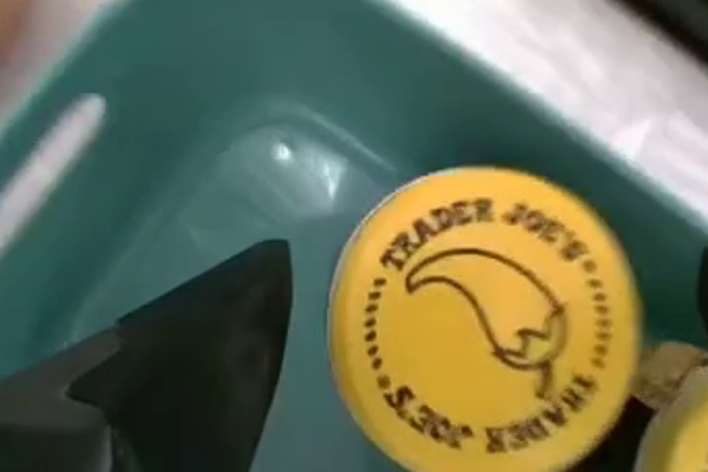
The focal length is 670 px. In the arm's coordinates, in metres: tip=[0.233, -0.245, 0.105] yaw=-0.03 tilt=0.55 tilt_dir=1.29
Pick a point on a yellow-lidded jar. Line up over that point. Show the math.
Yellow-lidded jar: pixel (485, 299)
Spot straight below the gripper: (499, 268)
Gap right in the picture ≈ -0.003 m
Gap up in the picture ≈ -0.004 m
Picture right, in the arm's axes = (cos(yaw), sin(yaw)) = (cos(-0.03), sin(-0.03)) = (1.000, -0.030)
Picture up, in the arm's axes = (-sin(yaw), cos(yaw)) = (0.030, 1.000)
Move = gap right · picture right + gap up · picture up = -0.003 · (1.000, -0.030) + (-0.004) · (0.030, 1.000) = (-0.003, -0.004) m
Goal = tip + move = (0.233, -0.245) + (-0.003, -0.004) = (0.230, -0.249) m
Length of the move = √((-0.003)² + (-0.004)²) = 0.005 m
Lined up before moving (within 0.02 m)? 0.005 < 0.02, so yes
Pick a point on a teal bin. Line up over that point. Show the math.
Teal bin: pixel (259, 96)
Spot straight below the gripper: (499, 268)
Gap right in the picture ≈ -0.049 m
Gap up in the picture ≈ 0.050 m
Picture right, in the arm's axes = (cos(yaw), sin(yaw)) = (cos(-0.03), sin(-0.03)) = (1.000, -0.030)
Picture up, in the arm's axes = (-sin(yaw), cos(yaw)) = (0.030, 1.000)
Move = gap right · picture right + gap up · picture up = -0.049 · (1.000, -0.030) + 0.050 · (0.030, 1.000) = (-0.048, 0.051) m
Goal = tip + move = (0.233, -0.245) + (-0.048, 0.051) = (0.185, -0.194) m
Length of the move = √((-0.048)² + 0.051²) = 0.070 m
Lined up before moving (within 0.02 m)? 0.070 ≥ 0.02, so no
